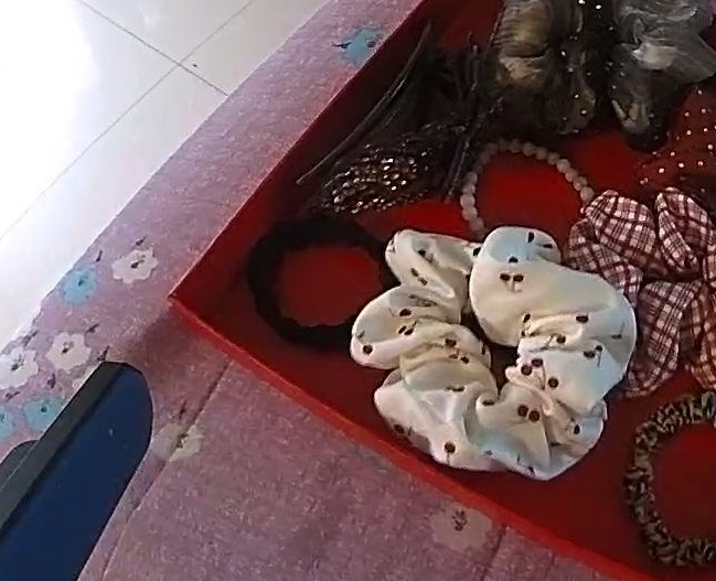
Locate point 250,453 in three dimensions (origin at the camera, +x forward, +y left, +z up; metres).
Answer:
(0.241, 0.039, -0.060)

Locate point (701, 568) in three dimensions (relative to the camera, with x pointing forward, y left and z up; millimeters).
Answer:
(198, -112, -101)

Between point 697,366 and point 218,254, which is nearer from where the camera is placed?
point 697,366

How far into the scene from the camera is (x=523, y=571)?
8.38 inches

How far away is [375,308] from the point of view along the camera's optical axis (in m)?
0.221

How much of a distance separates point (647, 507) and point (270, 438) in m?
0.133

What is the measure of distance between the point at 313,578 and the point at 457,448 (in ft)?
0.239

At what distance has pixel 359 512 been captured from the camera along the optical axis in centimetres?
22.8

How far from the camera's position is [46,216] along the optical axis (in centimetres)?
128.7

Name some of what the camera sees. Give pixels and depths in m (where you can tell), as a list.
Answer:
- checked scrunchie [685,283]: 0.217 m
- leopard hair tie [676,481]
- white scrunchie [500,350]: 0.226 m
- grey scrunchie [586,51]: 0.253 m
- black hair tie [311,278]

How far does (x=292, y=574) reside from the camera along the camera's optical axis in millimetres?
220

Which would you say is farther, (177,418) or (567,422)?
(177,418)

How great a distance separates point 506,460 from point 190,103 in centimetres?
129.3

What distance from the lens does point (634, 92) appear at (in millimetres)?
235

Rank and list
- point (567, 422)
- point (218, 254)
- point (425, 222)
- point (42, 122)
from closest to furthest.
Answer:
point (567, 422) < point (218, 254) < point (425, 222) < point (42, 122)

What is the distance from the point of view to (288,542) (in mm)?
226

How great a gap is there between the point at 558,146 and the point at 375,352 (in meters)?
0.126

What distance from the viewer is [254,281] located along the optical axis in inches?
10.31
